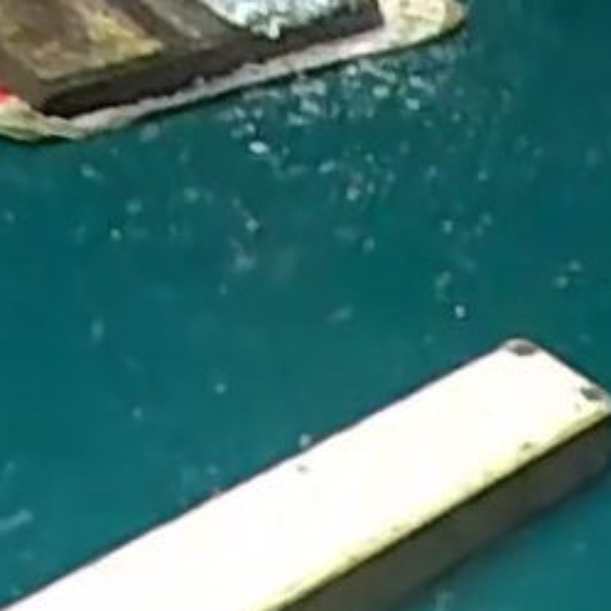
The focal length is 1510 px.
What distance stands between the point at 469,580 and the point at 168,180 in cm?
14.8

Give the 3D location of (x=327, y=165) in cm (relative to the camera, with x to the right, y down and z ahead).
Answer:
(0.6, -3.5, 38.9)

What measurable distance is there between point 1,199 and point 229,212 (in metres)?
0.054

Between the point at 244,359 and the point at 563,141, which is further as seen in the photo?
the point at 563,141

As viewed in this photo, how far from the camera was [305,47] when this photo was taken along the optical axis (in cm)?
42.7

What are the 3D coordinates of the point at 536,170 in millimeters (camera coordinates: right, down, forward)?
(59, -35, 390)

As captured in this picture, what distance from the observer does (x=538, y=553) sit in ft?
0.910

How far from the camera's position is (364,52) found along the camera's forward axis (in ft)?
1.430

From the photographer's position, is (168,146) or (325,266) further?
(168,146)

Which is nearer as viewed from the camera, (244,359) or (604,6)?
(244,359)

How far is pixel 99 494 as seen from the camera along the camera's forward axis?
0.948 feet

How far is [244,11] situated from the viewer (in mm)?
430

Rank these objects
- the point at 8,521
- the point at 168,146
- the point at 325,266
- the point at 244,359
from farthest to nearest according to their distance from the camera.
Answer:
1. the point at 168,146
2. the point at 325,266
3. the point at 244,359
4. the point at 8,521

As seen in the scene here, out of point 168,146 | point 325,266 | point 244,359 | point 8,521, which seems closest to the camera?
point 8,521

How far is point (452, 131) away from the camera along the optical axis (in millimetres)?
406

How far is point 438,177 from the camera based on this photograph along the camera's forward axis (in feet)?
1.261

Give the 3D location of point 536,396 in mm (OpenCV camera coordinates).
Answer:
(44, 17, 289)

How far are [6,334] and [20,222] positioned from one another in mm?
43

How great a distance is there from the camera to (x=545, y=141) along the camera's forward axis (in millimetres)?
398

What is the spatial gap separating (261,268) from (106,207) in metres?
0.043

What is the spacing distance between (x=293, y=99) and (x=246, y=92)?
0.013 m

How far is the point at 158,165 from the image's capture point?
0.384 metres

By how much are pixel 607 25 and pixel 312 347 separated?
6.91 inches
